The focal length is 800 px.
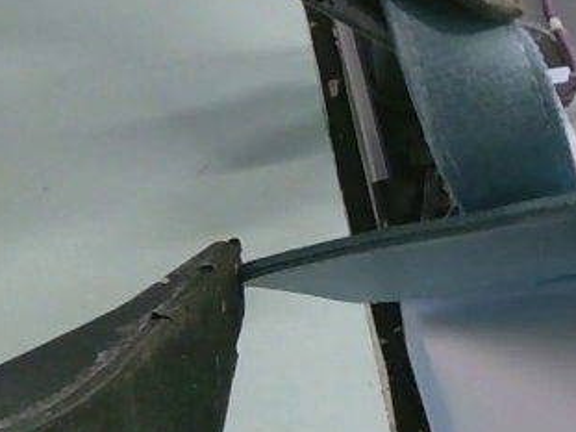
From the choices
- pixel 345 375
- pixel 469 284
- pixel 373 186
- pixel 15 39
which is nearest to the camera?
pixel 469 284

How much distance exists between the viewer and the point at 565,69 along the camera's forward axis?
0.497 m

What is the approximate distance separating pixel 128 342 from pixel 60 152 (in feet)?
1.463

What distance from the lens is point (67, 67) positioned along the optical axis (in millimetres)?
568

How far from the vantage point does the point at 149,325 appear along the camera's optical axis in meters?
0.108

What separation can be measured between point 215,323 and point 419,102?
0.159ft

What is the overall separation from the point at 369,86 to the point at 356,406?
0.213 metres

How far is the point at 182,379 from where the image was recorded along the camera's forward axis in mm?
116

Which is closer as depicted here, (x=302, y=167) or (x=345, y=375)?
(x=345, y=375)

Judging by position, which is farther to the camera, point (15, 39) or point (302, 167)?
point (15, 39)

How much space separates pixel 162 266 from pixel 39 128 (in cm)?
13.9

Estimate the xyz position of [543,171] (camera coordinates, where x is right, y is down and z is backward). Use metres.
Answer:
(0.040, -0.007, -0.121)

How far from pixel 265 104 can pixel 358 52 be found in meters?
0.074

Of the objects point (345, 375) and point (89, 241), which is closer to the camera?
point (345, 375)

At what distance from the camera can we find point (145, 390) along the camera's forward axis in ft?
0.335

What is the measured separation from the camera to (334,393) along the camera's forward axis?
415 millimetres

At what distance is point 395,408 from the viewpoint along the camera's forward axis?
1.332 feet

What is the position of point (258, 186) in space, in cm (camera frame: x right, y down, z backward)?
(-1.6, -1.8, -49.2)

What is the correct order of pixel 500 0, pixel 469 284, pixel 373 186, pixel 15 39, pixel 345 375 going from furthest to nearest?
pixel 15 39 → pixel 373 186 → pixel 345 375 → pixel 469 284 → pixel 500 0

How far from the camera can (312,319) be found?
0.439 metres

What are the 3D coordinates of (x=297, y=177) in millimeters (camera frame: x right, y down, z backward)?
(8, -24, -491)

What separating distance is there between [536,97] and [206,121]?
42.1 cm

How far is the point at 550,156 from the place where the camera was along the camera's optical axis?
0.120 m
